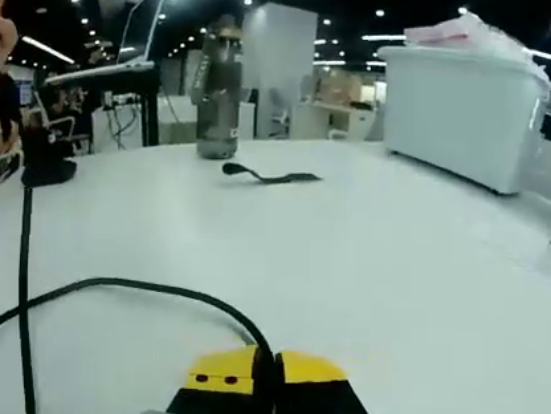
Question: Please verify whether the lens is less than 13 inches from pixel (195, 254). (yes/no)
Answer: yes

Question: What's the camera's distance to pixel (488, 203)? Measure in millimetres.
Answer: about 388 millimetres

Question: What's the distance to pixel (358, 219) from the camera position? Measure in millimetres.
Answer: about 282 millimetres

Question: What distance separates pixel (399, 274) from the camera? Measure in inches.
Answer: about 7.7 inches

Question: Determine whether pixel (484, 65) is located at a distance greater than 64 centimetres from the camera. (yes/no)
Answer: no

